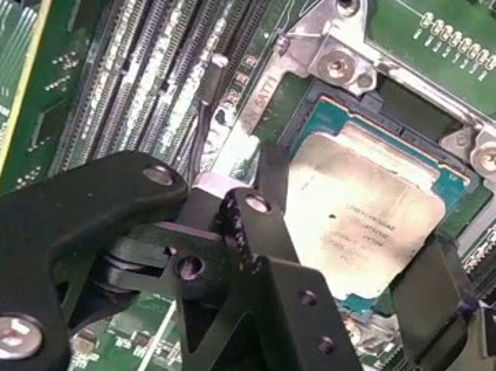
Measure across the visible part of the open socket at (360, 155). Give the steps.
Real size ~ 7.8 cm
Edges: (260, 73), (473, 248)
Apparent size = sqrt((473 - 260)**2 + (248 - 73)**2) = 276 px
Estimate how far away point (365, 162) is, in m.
0.138
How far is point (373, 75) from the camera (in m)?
0.133
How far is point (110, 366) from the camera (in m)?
0.195
